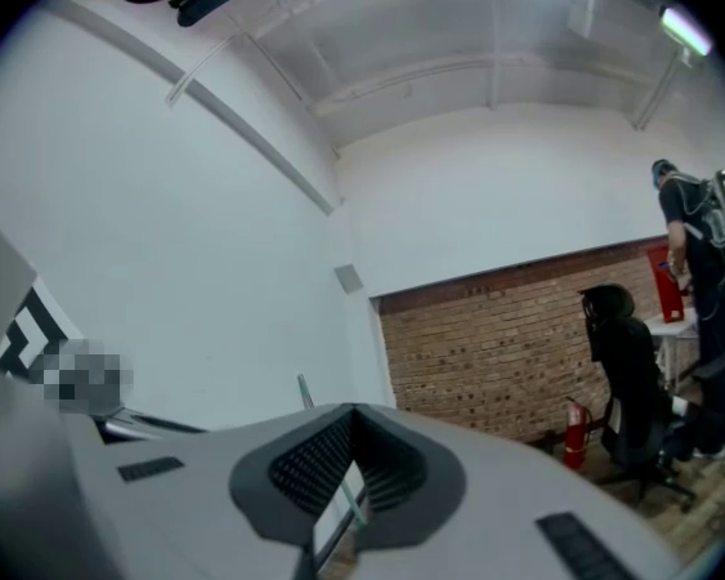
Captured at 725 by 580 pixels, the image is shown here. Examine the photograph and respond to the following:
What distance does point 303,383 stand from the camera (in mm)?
771

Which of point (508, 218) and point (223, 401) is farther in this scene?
point (508, 218)

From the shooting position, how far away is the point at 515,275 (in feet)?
4.112

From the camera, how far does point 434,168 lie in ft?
4.873

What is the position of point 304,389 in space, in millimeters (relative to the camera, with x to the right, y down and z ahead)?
(-251, 432, 760)

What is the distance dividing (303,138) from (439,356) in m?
1.878

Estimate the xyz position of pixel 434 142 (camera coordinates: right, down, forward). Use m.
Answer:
(0.667, -1.370, 1.532)

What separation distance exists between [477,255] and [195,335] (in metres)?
1.571

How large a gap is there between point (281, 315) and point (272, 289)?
0.382ft

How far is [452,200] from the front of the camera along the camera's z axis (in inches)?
54.75

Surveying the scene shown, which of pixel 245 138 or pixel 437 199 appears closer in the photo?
pixel 245 138

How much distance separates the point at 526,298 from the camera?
3.930 feet

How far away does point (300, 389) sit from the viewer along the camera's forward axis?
76.7 centimetres

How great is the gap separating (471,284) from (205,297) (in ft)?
5.111

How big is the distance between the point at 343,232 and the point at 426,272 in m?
0.675

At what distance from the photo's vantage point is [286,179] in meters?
1.047

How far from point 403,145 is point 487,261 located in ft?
4.338

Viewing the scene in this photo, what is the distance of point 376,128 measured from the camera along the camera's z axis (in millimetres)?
1696

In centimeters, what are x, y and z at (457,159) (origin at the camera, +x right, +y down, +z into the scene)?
(81.6, -113.1, 143.1)

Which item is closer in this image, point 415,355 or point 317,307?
point 317,307

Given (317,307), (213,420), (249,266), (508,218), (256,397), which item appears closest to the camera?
(213,420)

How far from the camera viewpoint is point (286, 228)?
964 mm

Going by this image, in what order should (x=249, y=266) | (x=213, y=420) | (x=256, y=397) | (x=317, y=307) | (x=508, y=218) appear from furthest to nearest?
(x=508, y=218)
(x=317, y=307)
(x=249, y=266)
(x=256, y=397)
(x=213, y=420)
